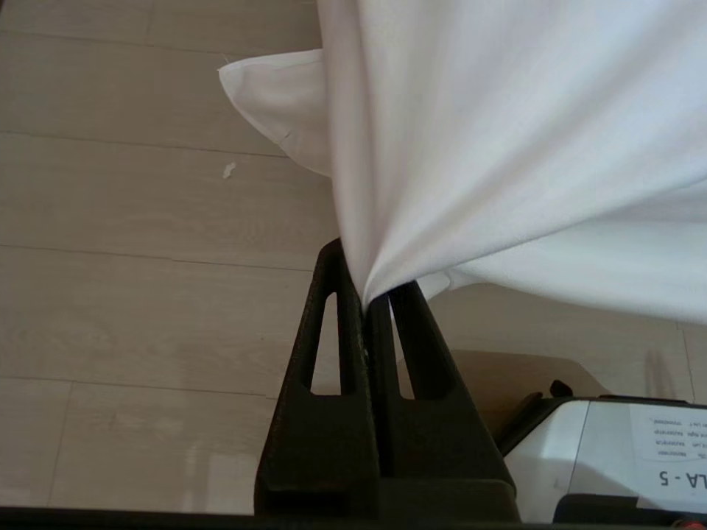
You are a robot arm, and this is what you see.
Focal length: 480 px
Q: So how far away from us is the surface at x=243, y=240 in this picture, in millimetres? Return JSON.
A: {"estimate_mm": 734}
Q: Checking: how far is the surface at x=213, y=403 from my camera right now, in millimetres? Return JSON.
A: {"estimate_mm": 699}
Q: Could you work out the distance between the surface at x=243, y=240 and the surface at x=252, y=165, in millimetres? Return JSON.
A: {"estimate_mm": 130}
